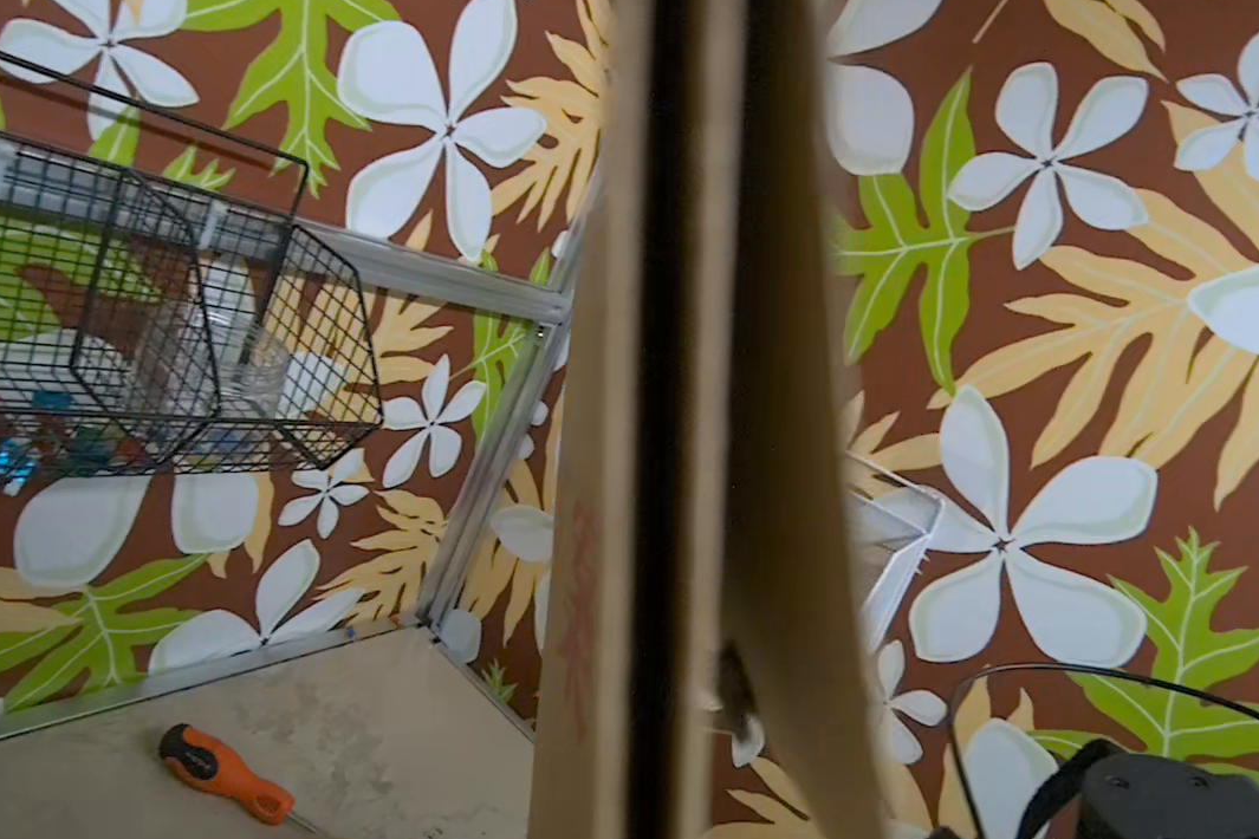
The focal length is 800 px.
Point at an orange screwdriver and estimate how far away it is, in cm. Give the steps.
Position in the image: (207, 766)
Endpoints: (161, 741), (292, 806)
Size in the image = sqrt((292 - 161)^2 + (806 - 741)^2) = 146 px
Physical size: about 10.9 cm
Depth = focal length * physical size / size in the image = 800 * 10.9 / 146 = 59.7 cm
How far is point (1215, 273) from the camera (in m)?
0.578
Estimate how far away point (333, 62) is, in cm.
55.5
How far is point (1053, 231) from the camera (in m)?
0.631
